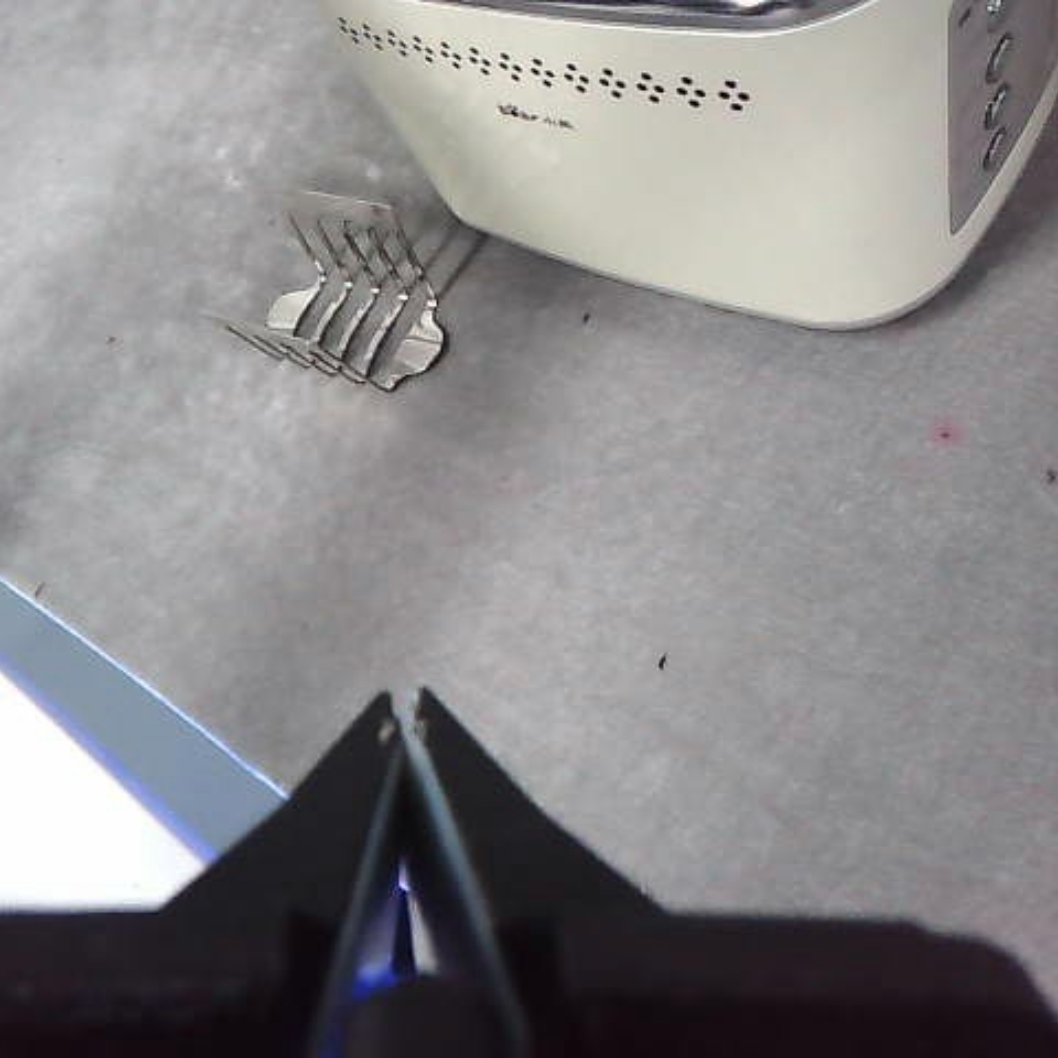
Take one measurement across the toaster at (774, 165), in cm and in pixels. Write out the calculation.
True size ≈ 23.7 cm
Edge pixels: (419, 165), (1026, 165)
Size in the image = 1026 − 419 = 607 px
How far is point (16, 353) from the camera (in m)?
0.647
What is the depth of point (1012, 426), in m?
0.362
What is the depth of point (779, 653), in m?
0.371
